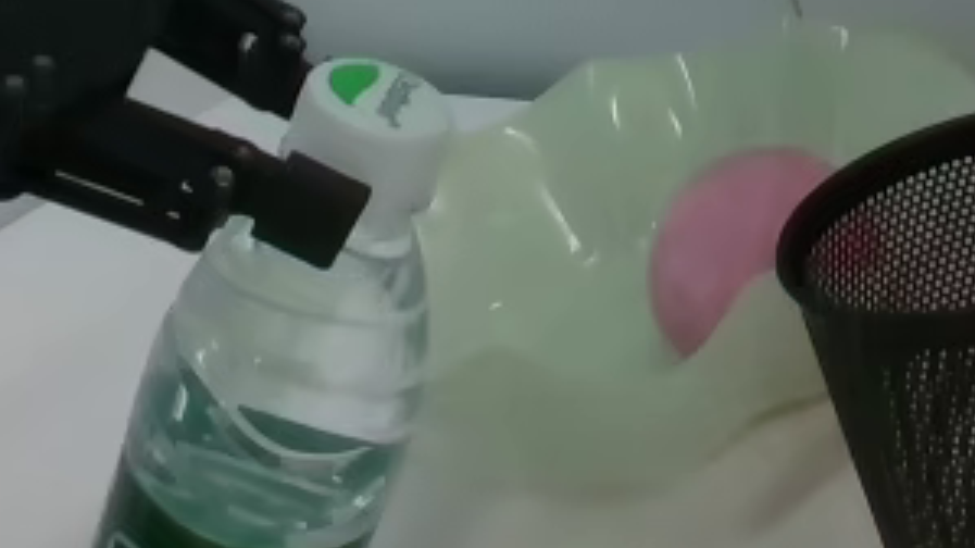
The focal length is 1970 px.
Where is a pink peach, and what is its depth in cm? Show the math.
Pixel: (735, 233)
Endpoints: (662, 326), (776, 148)
Apparent span = √((776 - 662)² + (326 - 148)²) = 211 px
Real span ≈ 5.9 cm
Depth = focal length × real span / apparent span = 1970 × 5.9 / 211 = 55.1 cm
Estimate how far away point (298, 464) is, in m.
0.406
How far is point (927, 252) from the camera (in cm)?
41.8
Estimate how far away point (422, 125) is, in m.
0.400
